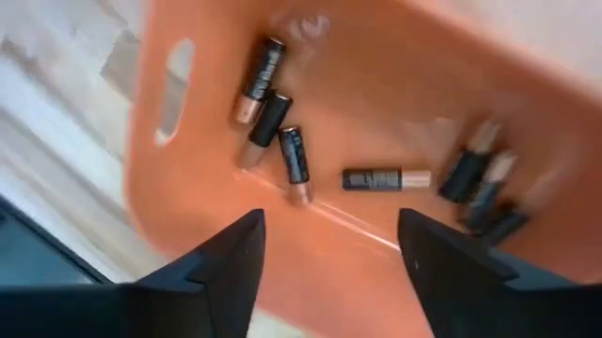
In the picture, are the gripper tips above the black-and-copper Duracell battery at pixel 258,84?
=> no
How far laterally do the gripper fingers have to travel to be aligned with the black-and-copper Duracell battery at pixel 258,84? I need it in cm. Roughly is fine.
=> 4 left
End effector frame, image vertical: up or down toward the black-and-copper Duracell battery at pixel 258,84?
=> up
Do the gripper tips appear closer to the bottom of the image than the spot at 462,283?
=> no
